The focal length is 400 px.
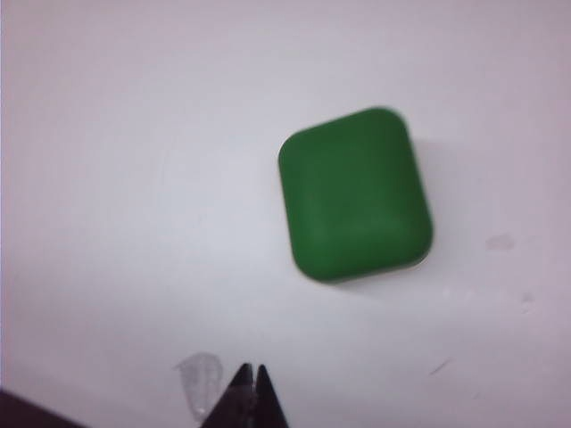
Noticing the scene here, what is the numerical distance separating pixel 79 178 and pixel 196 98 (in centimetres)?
13.9

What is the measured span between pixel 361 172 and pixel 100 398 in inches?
10.78

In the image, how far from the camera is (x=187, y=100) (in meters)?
0.378

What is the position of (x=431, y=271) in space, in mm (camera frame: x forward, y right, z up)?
(276, 95, -40)

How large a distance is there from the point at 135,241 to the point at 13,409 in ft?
0.575

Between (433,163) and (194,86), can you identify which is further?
(194,86)

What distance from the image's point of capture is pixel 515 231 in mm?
267

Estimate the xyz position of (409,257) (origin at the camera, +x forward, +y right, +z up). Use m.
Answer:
(0.232, 0.068, -0.025)

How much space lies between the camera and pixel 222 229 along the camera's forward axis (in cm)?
33.2

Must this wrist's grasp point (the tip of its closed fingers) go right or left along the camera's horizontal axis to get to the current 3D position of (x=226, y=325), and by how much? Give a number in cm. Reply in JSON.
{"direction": "left", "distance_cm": 4.0}

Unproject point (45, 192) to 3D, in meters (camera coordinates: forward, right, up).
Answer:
(0.404, -0.243, 0.020)

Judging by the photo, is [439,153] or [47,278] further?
[47,278]

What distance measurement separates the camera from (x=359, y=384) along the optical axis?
271mm

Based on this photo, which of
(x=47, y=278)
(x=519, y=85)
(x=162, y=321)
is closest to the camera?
(x=519, y=85)

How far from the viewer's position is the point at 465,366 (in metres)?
0.255

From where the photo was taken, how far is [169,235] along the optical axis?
0.346 m

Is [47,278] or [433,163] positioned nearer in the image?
[433,163]

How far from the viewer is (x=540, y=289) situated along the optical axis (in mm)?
254

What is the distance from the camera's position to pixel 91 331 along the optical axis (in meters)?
0.346

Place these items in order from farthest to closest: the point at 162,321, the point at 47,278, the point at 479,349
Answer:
the point at 47,278, the point at 162,321, the point at 479,349

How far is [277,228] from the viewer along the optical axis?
0.318 meters

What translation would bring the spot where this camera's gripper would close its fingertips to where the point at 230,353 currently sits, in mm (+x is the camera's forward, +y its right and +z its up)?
(208, -36, -68)

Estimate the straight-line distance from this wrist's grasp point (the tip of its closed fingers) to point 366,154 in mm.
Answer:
178

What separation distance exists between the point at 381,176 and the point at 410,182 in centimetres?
1.7

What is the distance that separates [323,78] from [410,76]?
7.0 centimetres

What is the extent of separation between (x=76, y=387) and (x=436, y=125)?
0.355 metres

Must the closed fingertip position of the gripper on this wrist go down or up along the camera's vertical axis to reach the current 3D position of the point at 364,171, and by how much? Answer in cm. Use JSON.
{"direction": "up", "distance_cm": 6.2}
